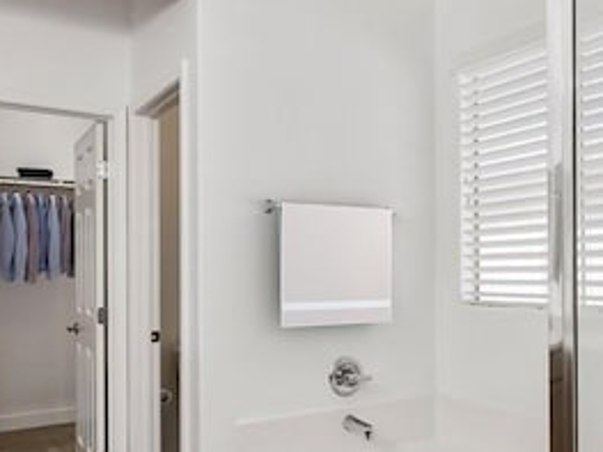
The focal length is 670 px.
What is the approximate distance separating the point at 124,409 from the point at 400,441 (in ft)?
4.43

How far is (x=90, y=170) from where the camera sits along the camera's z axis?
3.60 m

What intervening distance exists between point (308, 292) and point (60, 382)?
338cm

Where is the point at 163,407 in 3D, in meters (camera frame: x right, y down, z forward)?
(-0.76, 1.04, 3.86)

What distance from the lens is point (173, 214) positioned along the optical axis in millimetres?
4019

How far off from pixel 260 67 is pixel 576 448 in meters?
1.86

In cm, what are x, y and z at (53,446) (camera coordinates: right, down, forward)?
(-163, 148, 462)

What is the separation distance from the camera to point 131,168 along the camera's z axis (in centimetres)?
336

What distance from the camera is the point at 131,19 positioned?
11.3ft

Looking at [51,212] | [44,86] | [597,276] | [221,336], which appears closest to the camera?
[597,276]

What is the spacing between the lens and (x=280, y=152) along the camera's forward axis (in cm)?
270

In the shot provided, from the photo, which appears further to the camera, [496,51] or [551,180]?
[496,51]

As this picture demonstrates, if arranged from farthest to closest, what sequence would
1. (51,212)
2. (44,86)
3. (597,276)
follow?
(51,212) → (44,86) → (597,276)

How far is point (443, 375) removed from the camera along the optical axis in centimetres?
297

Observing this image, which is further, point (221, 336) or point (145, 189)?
point (145, 189)

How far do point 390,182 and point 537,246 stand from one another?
2.39ft

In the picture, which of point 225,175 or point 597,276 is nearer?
point 597,276

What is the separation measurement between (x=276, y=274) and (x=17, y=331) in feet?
10.8

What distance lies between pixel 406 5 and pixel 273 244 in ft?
4.21

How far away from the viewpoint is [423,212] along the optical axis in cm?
302

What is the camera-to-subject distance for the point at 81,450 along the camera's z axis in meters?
3.81

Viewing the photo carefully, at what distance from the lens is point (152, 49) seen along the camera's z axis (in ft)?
10.3

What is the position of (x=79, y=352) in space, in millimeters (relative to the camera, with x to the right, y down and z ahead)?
(-1227, 719, 3894)
